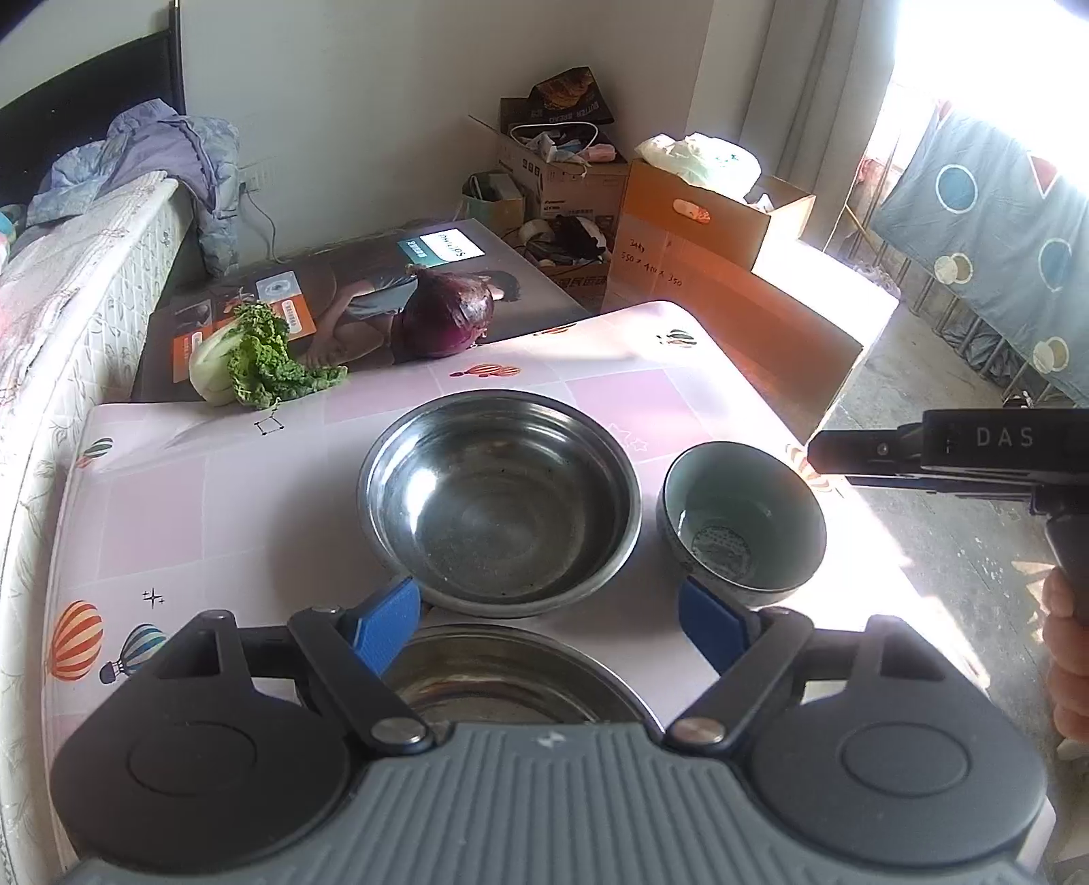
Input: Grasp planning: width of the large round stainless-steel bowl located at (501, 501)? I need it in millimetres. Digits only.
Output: 165
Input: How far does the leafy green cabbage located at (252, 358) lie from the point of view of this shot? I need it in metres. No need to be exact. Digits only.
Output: 0.41
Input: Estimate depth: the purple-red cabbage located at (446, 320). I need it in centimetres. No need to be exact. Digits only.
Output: 47
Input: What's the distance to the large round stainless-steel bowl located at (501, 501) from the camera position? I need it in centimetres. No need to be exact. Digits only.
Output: 34
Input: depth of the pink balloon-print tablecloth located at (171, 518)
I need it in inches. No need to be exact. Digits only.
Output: 12
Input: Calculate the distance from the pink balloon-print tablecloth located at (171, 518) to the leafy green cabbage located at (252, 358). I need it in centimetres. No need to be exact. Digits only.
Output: 18
